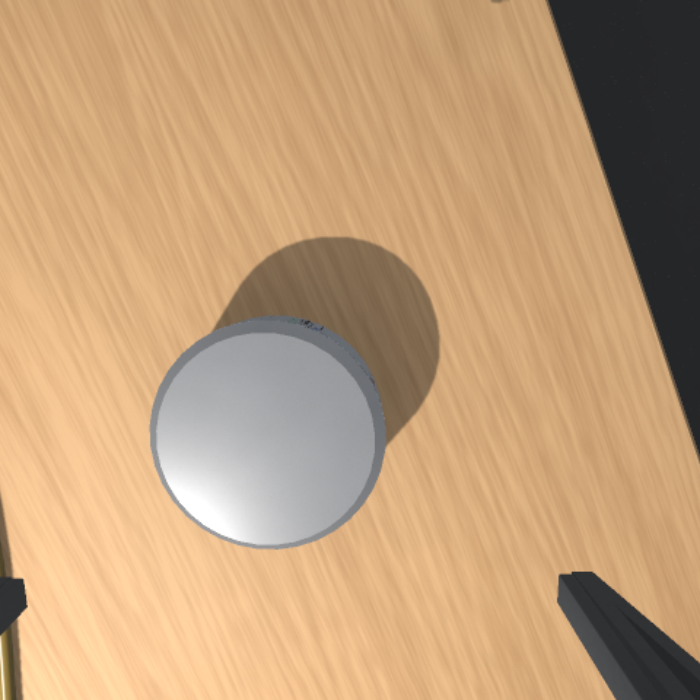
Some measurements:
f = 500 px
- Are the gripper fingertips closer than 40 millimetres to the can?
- No
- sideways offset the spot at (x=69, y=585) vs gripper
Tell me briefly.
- About 116 millimetres left.
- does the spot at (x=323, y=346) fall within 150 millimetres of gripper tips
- Yes
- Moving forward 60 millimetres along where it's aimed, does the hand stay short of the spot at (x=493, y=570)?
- Yes
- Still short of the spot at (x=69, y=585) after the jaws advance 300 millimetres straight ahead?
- No
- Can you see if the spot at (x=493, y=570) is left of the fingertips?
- No
